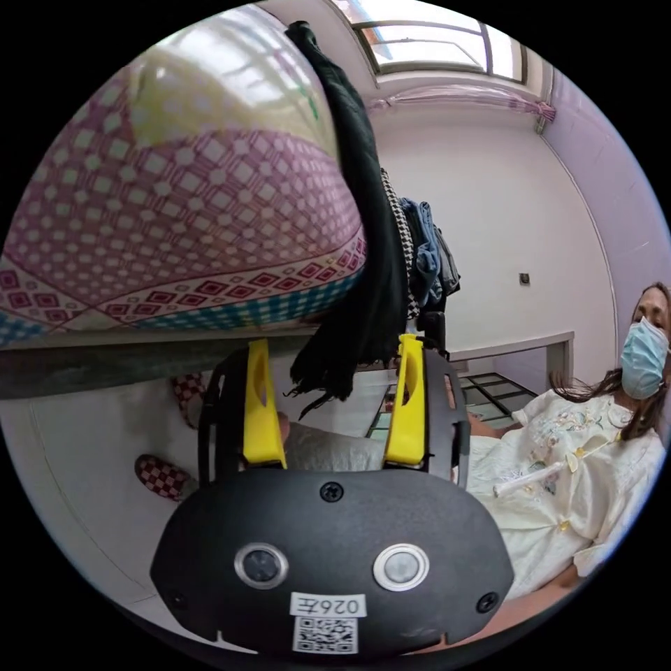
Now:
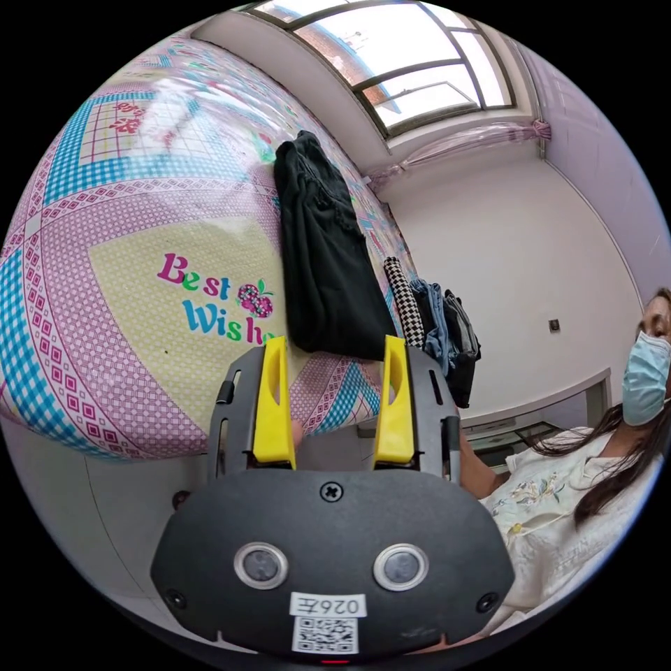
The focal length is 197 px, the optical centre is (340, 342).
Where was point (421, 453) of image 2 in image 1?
on the gripper
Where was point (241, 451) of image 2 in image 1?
on the gripper
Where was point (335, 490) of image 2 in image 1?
on the gripper
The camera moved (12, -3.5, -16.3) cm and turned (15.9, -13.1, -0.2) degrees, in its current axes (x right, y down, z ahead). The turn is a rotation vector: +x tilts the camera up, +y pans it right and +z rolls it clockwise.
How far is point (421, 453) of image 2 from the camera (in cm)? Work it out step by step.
Same point in image 1: it moves with the camera, so can't triangulate
Depth by eye ≈ 6.2 cm
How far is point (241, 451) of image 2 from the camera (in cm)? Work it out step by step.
Same point in image 1: it moves with the camera, so can't triangulate
Depth by eye ≈ 6.2 cm
